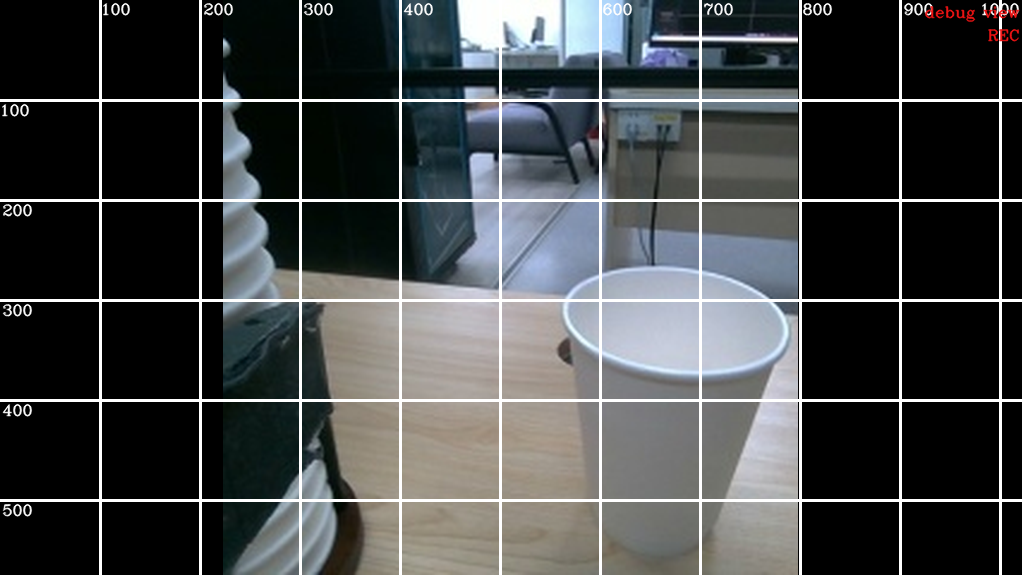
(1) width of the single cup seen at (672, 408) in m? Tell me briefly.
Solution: Looks like 0.07 metres.
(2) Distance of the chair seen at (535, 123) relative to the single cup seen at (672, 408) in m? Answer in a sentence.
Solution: It's about 3.19 metres.
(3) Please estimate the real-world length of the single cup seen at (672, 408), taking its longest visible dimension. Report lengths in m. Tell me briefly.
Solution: Around 0.12 metres long.
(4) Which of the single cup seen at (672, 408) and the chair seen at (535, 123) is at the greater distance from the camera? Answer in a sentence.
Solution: The chair is the more distant one.
